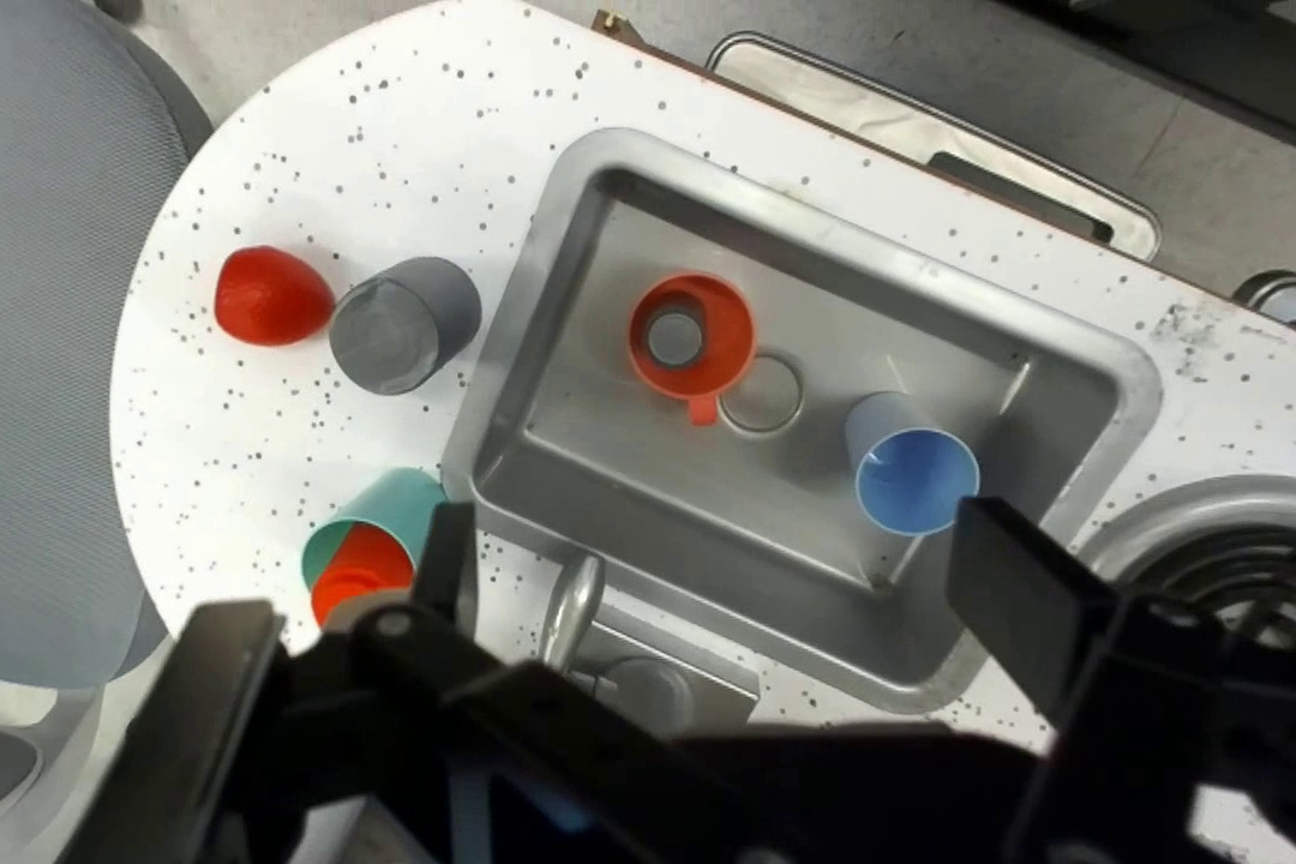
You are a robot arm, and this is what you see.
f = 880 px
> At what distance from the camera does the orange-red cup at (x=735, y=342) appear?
37.9 centimetres
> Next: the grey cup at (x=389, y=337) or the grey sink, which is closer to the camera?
The grey cup
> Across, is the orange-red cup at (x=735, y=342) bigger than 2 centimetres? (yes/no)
Yes
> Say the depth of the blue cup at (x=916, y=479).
34.8 centimetres
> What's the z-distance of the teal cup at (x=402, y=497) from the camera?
37.4 centimetres
